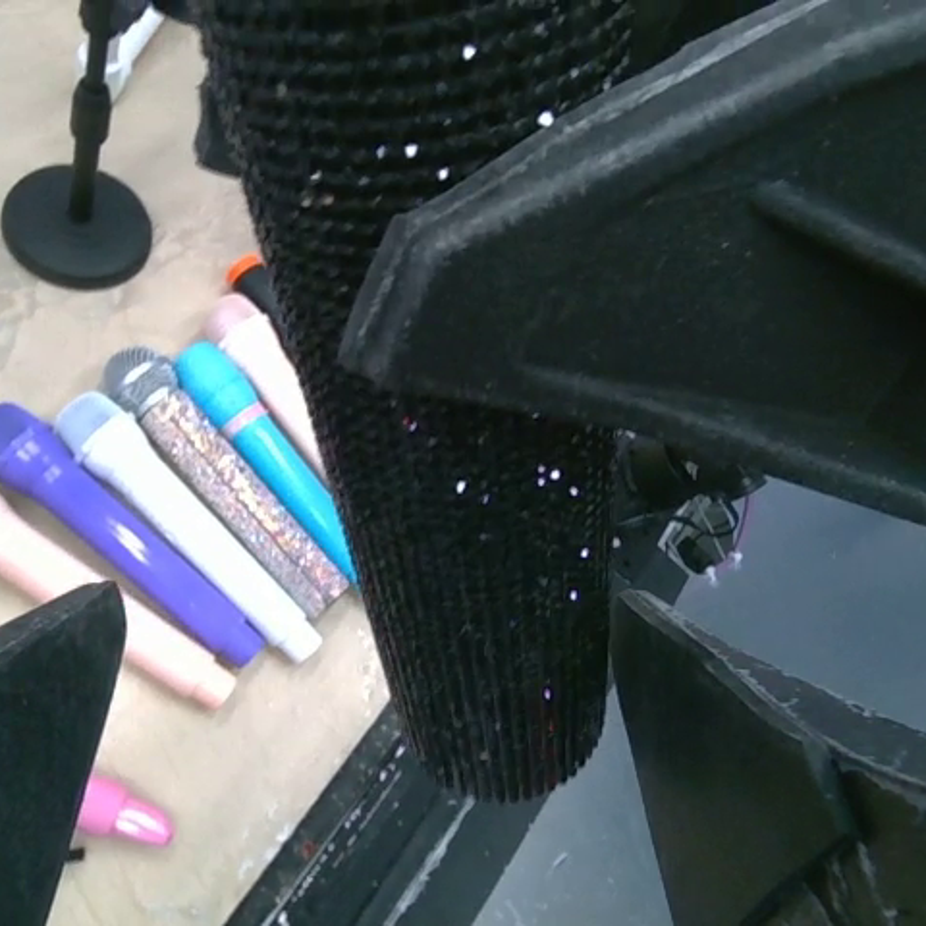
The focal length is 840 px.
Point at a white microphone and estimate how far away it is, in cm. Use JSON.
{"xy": [97, 429], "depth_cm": 54.8}
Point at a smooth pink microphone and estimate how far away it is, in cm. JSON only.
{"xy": [240, 328], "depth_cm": 62.1}
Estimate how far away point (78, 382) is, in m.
0.602
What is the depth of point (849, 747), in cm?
7.8
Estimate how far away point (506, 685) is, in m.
0.119
